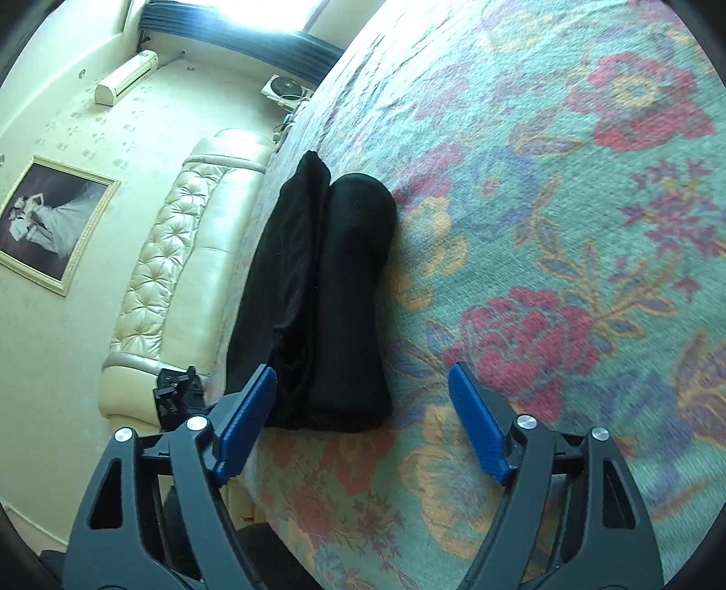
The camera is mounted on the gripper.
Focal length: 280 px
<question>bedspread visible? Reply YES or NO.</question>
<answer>YES</answer>
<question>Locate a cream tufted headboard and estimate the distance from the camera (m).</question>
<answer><181, 253>, 1.236 m</answer>
